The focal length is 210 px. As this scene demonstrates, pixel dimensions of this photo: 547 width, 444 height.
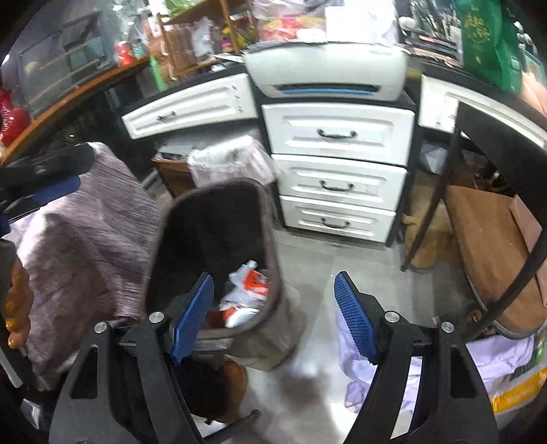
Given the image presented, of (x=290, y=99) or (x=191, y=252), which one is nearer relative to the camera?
(x=191, y=252)

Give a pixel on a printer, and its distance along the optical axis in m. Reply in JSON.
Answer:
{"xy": [328, 75], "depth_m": 0.402}

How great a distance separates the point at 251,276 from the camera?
1.612 feet

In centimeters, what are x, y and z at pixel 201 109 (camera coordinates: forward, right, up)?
(63.3, -25.5, 38.9)

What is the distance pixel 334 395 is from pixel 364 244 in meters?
0.630

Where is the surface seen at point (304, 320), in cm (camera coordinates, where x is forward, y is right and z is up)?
(69.6, 11.0, -36.4)

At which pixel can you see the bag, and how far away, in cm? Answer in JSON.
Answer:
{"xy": [253, 283], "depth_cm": 47.7}

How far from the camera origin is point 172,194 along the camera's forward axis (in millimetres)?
1224

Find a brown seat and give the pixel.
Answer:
[489,246]

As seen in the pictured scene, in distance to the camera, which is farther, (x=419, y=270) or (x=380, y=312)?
(x=419, y=270)

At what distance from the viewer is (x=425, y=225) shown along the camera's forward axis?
0.535 metres

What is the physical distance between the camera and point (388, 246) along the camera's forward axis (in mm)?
804

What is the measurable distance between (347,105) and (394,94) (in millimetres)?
132

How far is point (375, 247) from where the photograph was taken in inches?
33.11

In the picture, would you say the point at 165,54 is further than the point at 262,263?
Yes

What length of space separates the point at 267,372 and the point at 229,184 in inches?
24.57

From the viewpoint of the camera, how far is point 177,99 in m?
0.626

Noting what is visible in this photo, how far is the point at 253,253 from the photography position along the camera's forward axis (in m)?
0.552

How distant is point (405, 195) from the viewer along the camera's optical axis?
596mm

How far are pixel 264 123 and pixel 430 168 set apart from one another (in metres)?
0.670
